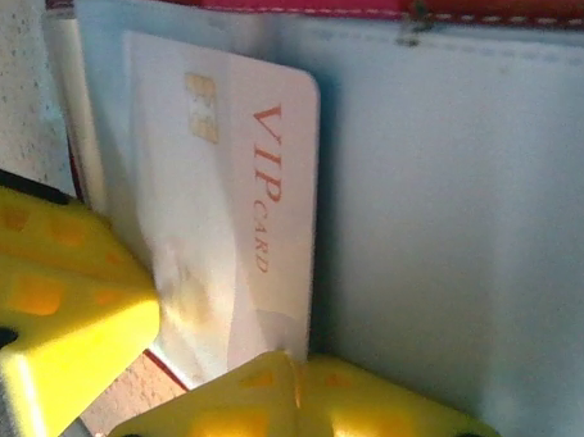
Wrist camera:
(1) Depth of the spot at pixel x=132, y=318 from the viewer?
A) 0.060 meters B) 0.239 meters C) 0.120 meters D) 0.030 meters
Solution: C)
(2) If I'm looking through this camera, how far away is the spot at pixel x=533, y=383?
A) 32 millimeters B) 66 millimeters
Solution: B)
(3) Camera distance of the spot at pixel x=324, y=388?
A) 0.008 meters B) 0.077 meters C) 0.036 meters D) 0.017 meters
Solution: B)
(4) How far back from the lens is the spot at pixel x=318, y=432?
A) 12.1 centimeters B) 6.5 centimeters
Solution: B)
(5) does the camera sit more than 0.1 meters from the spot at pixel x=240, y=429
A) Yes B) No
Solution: B)
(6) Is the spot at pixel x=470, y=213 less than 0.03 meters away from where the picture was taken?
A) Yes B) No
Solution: B)
